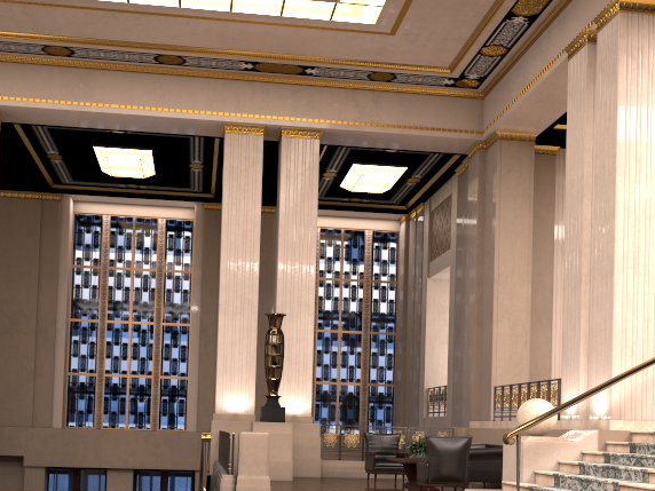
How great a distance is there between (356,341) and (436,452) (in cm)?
1257

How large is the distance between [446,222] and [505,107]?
502 cm

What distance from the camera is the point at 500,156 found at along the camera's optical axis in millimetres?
18670

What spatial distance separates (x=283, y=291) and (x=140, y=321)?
312 inches

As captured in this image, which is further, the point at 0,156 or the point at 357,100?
the point at 0,156

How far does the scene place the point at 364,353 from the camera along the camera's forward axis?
84.8ft

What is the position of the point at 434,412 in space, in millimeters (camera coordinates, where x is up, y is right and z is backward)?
(-3766, 2425, -22543)

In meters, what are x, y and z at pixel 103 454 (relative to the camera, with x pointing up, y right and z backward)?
(-4.96, -5.34, -23.62)

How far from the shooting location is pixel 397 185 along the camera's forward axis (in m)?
23.6

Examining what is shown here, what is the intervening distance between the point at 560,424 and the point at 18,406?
14711 mm

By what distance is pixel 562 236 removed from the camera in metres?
19.3

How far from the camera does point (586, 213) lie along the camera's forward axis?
44.9 feet

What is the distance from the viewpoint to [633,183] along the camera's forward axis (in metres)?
12.7

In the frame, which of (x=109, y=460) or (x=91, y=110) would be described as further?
(x=109, y=460)

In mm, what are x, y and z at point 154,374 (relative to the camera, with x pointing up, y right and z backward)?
(-3221, -4337, -25049)

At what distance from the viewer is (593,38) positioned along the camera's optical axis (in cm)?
1413

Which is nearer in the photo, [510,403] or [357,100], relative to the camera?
[510,403]

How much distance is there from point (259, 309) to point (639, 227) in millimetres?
13714

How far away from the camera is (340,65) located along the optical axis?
18.3 metres

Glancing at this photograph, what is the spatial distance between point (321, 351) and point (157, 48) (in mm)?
10277

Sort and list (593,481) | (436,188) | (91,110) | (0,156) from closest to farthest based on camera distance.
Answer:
1. (593,481)
2. (91,110)
3. (0,156)
4. (436,188)

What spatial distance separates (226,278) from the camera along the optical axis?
1834 cm

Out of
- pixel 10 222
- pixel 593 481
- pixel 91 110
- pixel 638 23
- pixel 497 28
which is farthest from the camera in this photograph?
pixel 10 222
